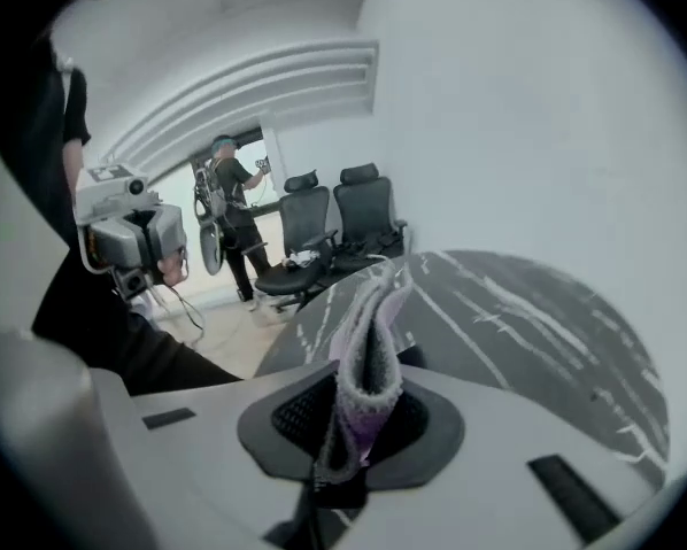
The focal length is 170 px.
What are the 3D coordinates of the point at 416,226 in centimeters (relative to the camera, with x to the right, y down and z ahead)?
(52.8, -35.3, 117.8)

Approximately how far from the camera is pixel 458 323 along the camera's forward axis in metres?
0.270

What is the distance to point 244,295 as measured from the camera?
5.687 feet

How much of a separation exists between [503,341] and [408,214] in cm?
123.1

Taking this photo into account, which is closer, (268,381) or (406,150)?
(268,381)

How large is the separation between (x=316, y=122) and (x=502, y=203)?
1603 millimetres

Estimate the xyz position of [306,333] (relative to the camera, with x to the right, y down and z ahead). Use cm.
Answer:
(-7.4, 11.6, 33.1)

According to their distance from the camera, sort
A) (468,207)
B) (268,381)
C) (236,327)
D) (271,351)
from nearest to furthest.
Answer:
1. (268,381)
2. (271,351)
3. (468,207)
4. (236,327)

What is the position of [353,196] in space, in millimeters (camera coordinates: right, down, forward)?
(81, -682, 1439)

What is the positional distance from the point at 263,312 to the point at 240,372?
661 millimetres

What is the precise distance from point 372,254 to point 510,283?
0.986 m

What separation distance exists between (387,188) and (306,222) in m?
0.754

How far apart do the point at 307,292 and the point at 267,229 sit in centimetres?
108.2

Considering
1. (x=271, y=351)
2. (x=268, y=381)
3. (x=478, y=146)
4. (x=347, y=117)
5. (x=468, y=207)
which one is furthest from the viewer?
(x=347, y=117)

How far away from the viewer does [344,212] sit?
4.841ft

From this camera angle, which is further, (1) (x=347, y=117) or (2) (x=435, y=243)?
(1) (x=347, y=117)

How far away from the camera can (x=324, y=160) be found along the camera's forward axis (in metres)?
1.420

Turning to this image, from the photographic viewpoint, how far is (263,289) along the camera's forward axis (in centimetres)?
118.4

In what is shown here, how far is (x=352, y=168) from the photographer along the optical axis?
4.705ft

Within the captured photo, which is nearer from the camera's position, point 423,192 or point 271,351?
point 271,351

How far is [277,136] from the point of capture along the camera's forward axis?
4.231ft

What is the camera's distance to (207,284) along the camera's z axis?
2.069 meters

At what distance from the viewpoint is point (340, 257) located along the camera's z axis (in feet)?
4.387
